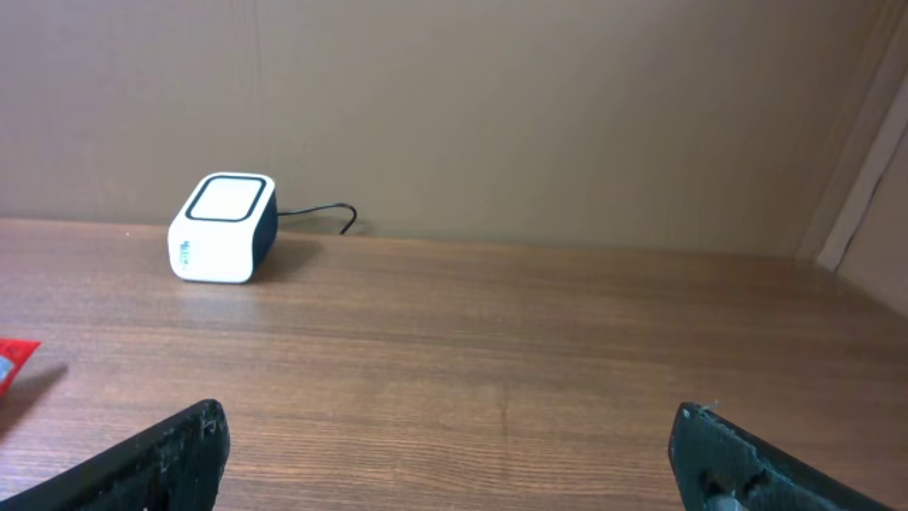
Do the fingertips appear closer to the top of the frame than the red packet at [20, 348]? No.
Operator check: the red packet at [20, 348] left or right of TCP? Easy: left.
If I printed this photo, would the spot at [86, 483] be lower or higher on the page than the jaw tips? The spot at [86, 483] is lower in the photo.
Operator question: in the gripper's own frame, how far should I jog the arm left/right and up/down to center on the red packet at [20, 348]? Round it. It's 32 centimetres left and 13 centimetres down.
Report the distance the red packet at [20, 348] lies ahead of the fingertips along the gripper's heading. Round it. 21 centimetres along the approach axis.
